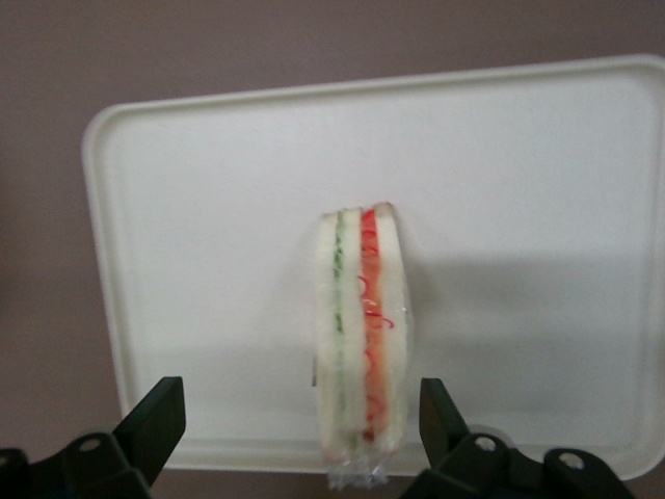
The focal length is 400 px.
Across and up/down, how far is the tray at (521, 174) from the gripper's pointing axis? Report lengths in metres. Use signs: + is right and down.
(+0.130, -0.087)
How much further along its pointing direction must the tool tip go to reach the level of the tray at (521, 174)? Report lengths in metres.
0.105
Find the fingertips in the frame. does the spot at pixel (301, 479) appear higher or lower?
lower
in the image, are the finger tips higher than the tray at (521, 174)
no
